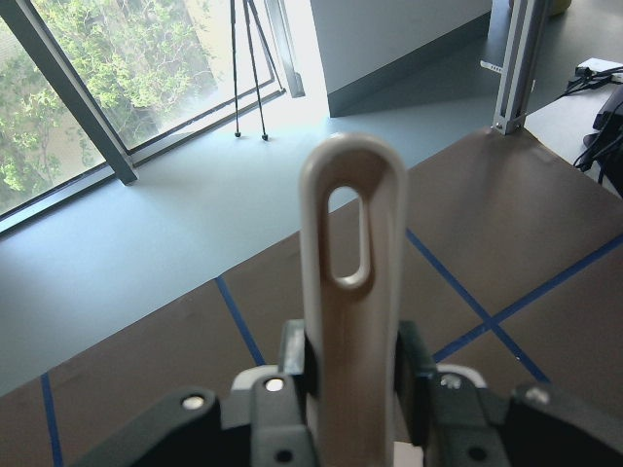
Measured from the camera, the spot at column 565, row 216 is 0.551 m away.
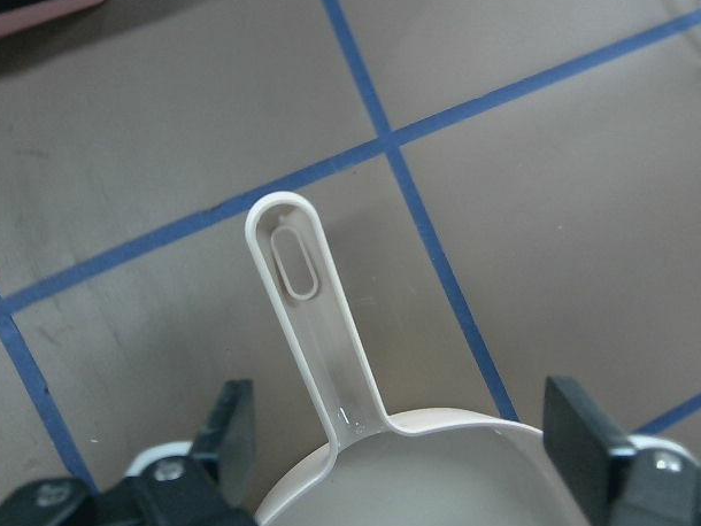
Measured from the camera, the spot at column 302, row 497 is 0.315 m away.
